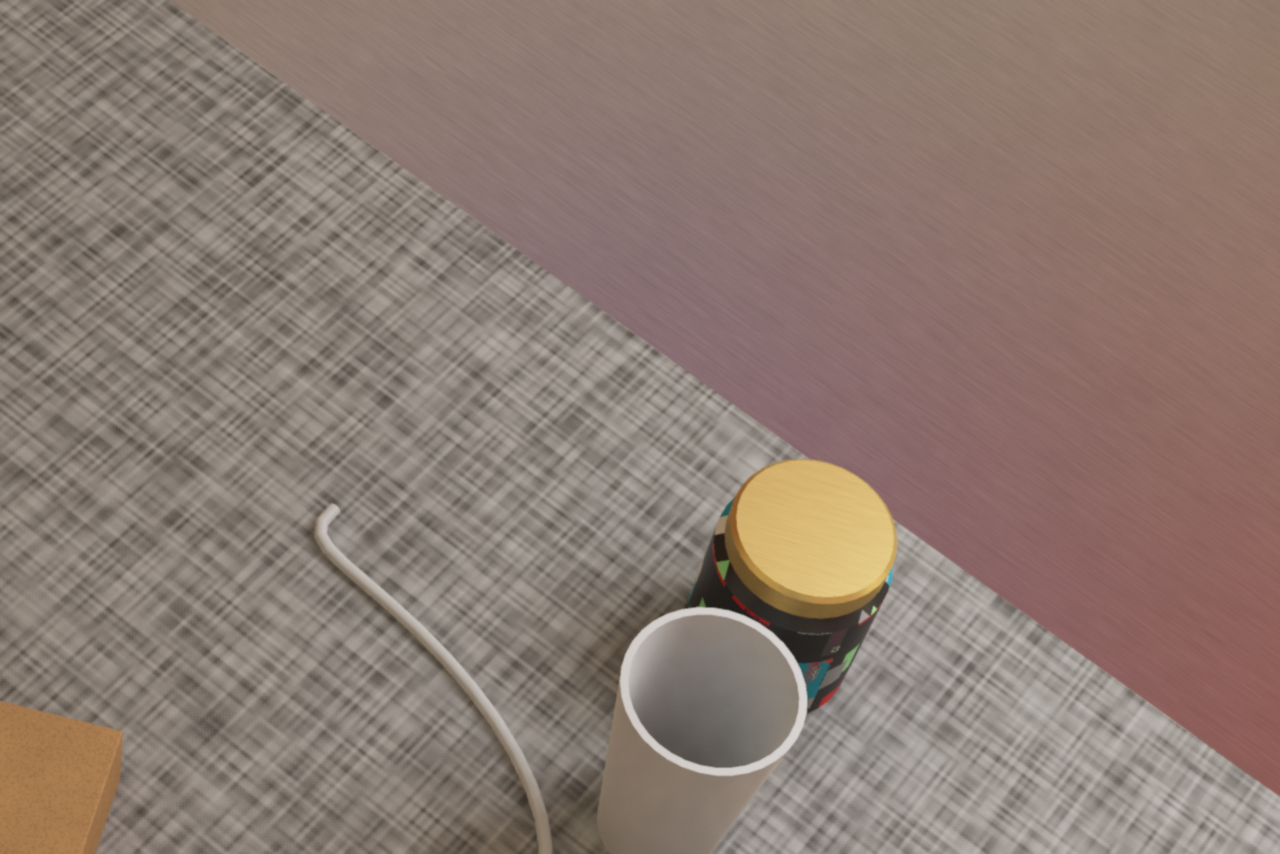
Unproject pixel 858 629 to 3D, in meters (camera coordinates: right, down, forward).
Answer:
(0.087, 0.081, 1.080)

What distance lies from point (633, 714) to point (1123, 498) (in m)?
1.410

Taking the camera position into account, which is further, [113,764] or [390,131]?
[390,131]

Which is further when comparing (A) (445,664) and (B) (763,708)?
(A) (445,664)

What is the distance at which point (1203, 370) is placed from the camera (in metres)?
2.437

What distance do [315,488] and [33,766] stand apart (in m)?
0.195

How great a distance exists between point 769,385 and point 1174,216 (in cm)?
46.7

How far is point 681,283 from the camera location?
7.816ft

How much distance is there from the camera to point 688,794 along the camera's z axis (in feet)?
3.288

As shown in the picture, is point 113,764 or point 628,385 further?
point 628,385

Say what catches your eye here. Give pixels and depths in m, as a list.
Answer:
- cup (703, 717): 1.072 m

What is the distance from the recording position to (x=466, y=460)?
1177 millimetres

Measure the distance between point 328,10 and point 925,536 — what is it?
2.426 feet

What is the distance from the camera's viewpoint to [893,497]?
7.523 feet

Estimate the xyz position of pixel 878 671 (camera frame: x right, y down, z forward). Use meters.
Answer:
(0.102, 0.104, 1.155)

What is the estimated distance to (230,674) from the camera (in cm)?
109.6

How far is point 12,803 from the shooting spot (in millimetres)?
1002

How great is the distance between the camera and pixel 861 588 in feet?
3.476
